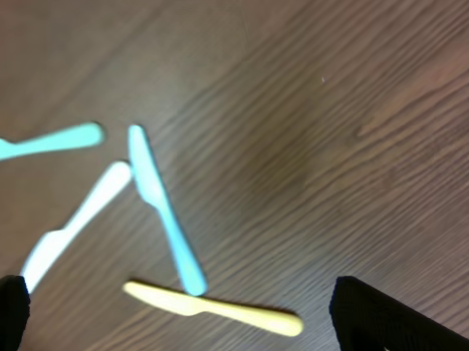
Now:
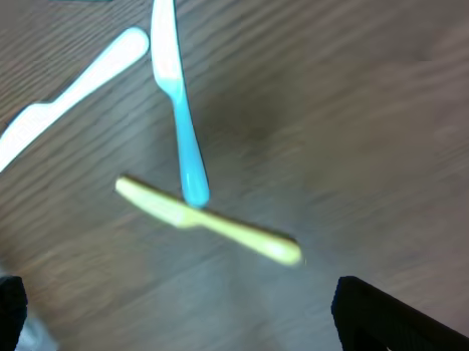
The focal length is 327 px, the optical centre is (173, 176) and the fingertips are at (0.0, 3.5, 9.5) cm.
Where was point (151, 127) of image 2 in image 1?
[146, 235]
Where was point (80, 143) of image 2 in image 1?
[92, 257]
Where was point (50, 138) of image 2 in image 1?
[67, 257]
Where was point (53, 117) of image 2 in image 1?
[67, 240]
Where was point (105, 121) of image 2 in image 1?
[109, 236]
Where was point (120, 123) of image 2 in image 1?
[120, 236]
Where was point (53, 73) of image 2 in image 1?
[63, 206]
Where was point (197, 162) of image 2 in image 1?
[188, 254]
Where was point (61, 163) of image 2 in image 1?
[79, 276]
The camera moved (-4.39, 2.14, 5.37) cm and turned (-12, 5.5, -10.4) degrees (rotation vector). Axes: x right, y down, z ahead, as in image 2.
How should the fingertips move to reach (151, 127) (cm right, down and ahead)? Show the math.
Same point in image 1: (146, 235)
Lens distortion: small
With the camera's turn undone = (146, 235) rotated by (12, -5.5, 10.4) degrees = (111, 158)
Disparity in x = 111 - 151 = -40 px
Pixels from centre = 111 - 173 = -62 px
Depth = (focal length * move right - pixels from centre * move ahead) / disparity = (327 * (-4.39) - (-62) * 5.37) / (-40) = (-1435.53 - (-332.94)) / (-40) = -1102.59 / (-40) = 27.6 cm
Right of the camera = (x - centre x) * depth / focal length = (151 - 173) * 27.6 / 327 = -1.9 cm
Down from the camera = (y - centre y) * depth / focal length = (127 - 176) * 27.6 / 327 = -4.1 cm
Offset = (right, down, depth) - fingertips = (-1.9, -4.1, 27.6) - (0.0, 3.5, 9.5) = (-1.9, -7.6, 18.1) cm
Is that point where the fingertips would close? no
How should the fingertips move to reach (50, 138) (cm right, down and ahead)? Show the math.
Same point in image 1: (67, 257)
Lens distortion: small
With the camera's turn undone = (67, 257) rotated by (12, -5.5, 10.4) degrees = (27, 166)
Disparity in y = 166 - 138 = 28 px
Pixels from centre = 166 - 176 = -10 px
Depth = (focal length * move down - pixels from centre * move ahead) / disparity = (327 * 2.14 - (-10) * 5.37) / 28 = (699.78 - (-53.7)) / 28 = 753.48 / 28 = 26.9 cm
Right of the camera = (x - centre x) * depth / focal length = (50 - 173) * 26.9 / 327 = -10.1 cm
Down from the camera = (y - centre y) * depth / focal length = (138 - 176) * 26.9 / 327 = -3.1 cm
Offset = (right, down, depth) - fingertips = (-10.1, -3.1, 26.9) - (0.0, 3.5, 9.5) = (-10.1, -6.6, 17.4) cm
Is that point where the fingertips would close? no
